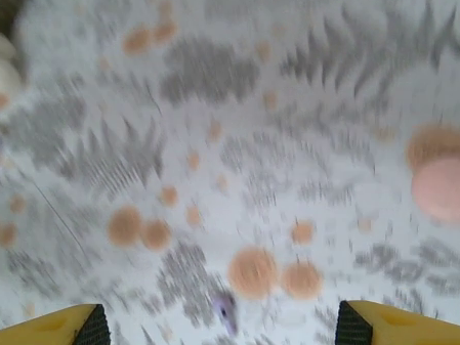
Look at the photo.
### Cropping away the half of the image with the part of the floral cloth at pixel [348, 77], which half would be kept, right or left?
left

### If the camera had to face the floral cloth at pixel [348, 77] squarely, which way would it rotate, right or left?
right

